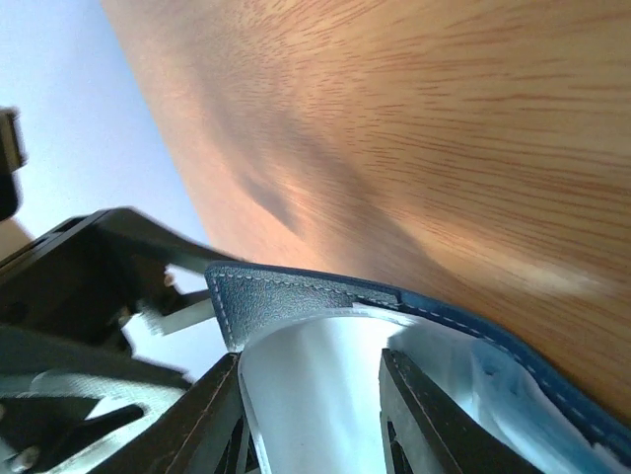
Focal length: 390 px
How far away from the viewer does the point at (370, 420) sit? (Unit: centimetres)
~10.2cm
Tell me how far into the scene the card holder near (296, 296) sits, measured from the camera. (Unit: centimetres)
~10.1cm
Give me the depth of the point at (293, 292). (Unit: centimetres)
~10.1cm
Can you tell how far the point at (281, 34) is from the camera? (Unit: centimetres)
~9.9cm
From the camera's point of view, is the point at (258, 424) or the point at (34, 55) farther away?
The point at (34, 55)
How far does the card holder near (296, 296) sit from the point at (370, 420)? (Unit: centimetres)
~3.8cm
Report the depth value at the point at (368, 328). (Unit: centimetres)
~9.1cm
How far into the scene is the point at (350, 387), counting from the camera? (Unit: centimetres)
~10.1cm
